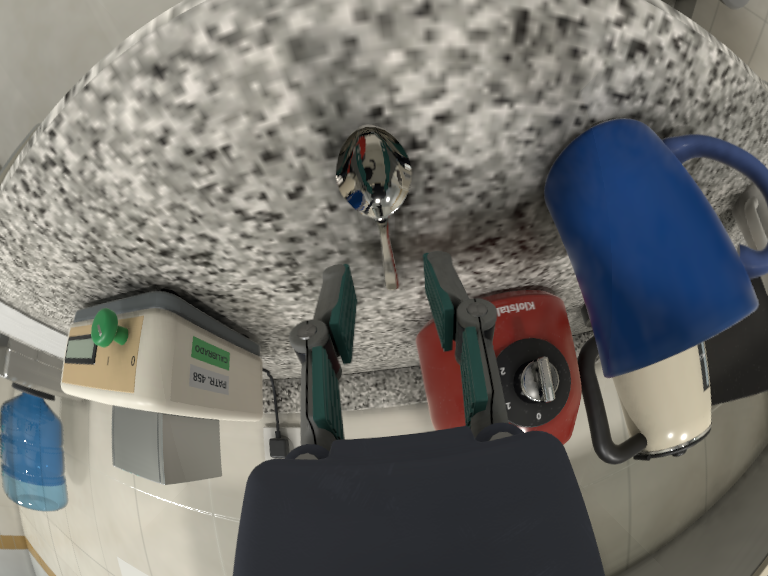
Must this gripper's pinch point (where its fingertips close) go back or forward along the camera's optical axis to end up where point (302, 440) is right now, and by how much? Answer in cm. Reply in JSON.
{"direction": "back", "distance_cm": 6.0}

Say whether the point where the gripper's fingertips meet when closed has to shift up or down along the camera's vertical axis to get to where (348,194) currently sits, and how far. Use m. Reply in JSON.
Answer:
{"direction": "up", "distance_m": 0.041}

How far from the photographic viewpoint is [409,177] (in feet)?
0.354

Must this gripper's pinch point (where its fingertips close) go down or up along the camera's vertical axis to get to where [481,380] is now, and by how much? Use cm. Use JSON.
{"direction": "down", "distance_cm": 2.3}

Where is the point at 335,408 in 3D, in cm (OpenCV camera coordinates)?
(-1.6, 4.0, 9.1)

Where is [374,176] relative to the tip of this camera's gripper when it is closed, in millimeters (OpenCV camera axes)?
(-7, -49, -24)

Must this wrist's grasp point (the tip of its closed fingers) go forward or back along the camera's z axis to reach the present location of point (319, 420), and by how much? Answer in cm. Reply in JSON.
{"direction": "back", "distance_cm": 6.2}

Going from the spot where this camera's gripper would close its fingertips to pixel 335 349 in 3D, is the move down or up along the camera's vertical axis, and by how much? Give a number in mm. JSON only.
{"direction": "down", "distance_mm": 23}

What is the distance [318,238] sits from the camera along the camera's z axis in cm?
15.1

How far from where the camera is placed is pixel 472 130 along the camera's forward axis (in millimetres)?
97

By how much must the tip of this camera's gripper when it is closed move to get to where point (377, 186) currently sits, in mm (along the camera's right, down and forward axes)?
(-6, -46, -20)

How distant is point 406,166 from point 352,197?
1.02 inches

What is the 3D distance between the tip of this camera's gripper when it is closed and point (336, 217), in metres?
0.046

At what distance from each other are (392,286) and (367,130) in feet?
0.424

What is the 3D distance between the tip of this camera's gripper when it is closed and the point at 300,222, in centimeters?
5.7

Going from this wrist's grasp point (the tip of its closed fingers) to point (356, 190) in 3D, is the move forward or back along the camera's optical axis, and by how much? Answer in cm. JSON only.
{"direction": "back", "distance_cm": 2.2}

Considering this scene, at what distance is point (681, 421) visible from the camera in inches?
6.72

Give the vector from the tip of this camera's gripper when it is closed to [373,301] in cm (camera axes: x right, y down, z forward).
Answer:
(-1.1, 0.8, 9.7)

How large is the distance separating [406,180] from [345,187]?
2.4cm

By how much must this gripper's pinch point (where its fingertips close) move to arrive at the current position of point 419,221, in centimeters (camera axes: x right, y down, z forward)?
(1.5, -3.8, 1.0)
